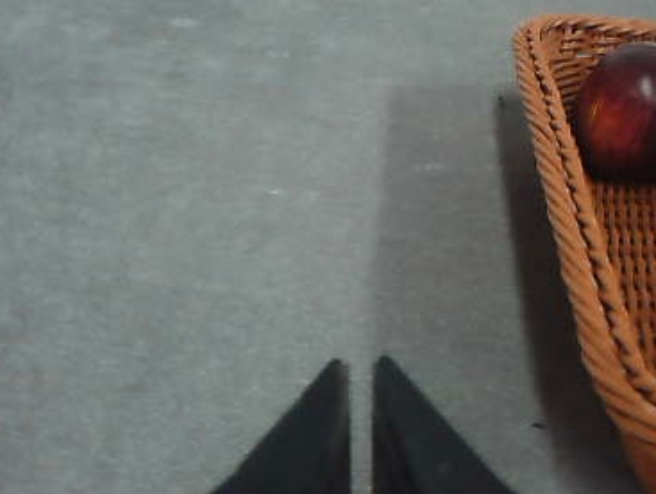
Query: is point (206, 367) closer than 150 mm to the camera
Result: No
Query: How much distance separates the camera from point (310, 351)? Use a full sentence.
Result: Relative to the camera, point (310, 351) sits at a depth of 298 mm.
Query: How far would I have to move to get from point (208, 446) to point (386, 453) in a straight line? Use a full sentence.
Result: distance from point (208, 446) to point (386, 453) is roughly 168 mm
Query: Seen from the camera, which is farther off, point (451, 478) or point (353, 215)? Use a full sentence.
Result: Of point (451, 478) and point (353, 215), the one farther from the camera is point (353, 215).
